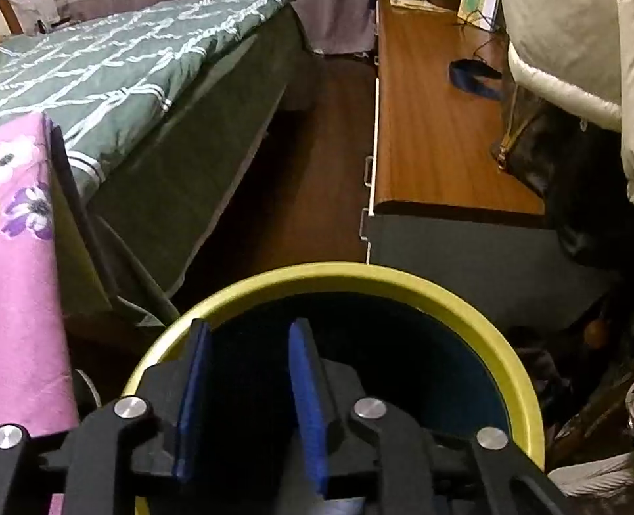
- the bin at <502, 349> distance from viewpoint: 21.6 cm
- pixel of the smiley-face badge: not in this picture
